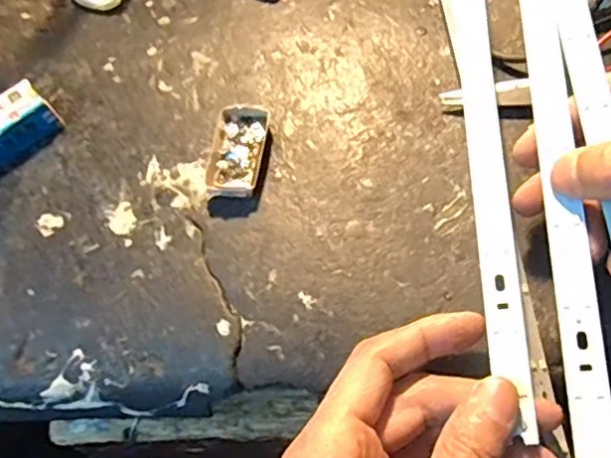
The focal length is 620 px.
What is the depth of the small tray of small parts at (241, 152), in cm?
31.8
